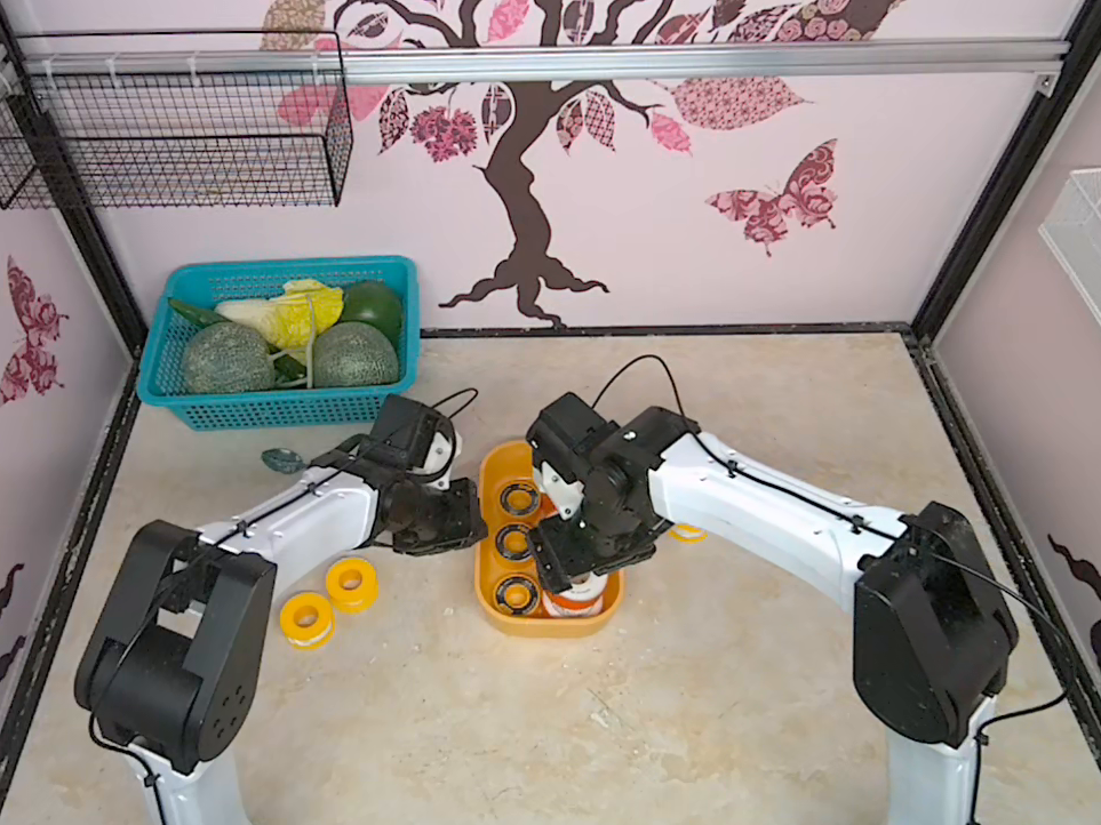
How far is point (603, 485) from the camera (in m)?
0.663
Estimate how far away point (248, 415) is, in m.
1.082
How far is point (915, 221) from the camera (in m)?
1.149
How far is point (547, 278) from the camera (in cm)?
122.0
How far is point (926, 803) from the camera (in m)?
0.593
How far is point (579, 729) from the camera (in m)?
0.870
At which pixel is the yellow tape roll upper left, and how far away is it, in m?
(353, 585), 0.962 m
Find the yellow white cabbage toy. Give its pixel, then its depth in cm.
(289, 321), 113.1 cm
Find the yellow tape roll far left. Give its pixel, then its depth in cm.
(306, 622), 93.2 cm
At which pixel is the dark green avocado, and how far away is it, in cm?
(375, 302), 115.8 cm
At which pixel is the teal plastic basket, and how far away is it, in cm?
(168, 394), 108.7 cm
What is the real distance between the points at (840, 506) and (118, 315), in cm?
102.8
